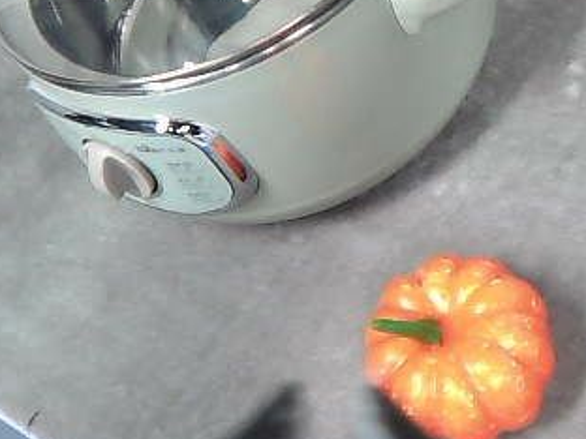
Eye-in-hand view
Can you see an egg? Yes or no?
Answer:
No.
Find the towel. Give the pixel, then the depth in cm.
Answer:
Towel not visible.
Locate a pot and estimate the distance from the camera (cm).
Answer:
<318, 130>, 38.3 cm
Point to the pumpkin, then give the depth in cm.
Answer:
<462, 348>, 33.7 cm
